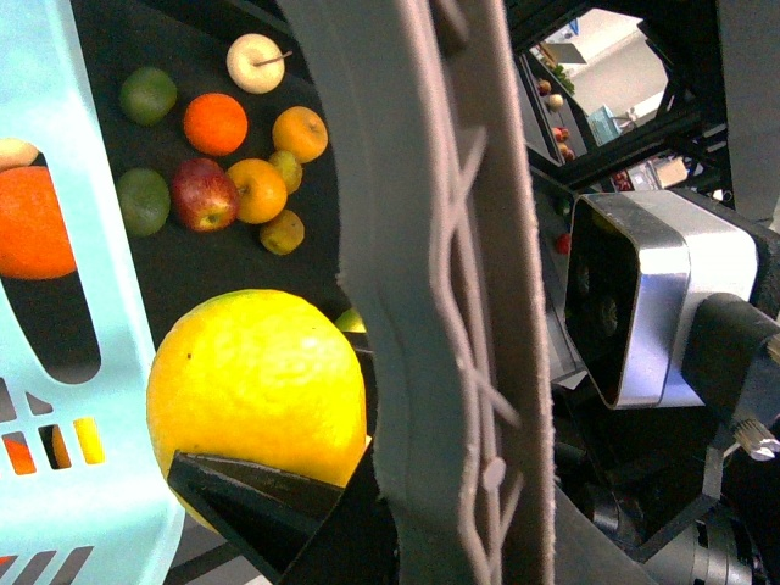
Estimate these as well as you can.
Input: Suppose a robot must pull the teal basket @ (101, 523), not push it, so it lines up with the image centre. Which side of the teal basket @ (101, 523) should the gripper hold, left or right?
Output: right
Input: Stretching a string straight from the camera to each, which of the lemon @ (256, 378) or the orange fruit @ (215, 118) needs less string?
Output: the lemon
Input: If someone wrongly assumed the lemon @ (256, 378) and the orange fruit @ (215, 118) were equally far from the camera, would they underestimate or overestimate how big the orange fruit @ (215, 118) is compared with the lemon @ (256, 378)?
Output: underestimate
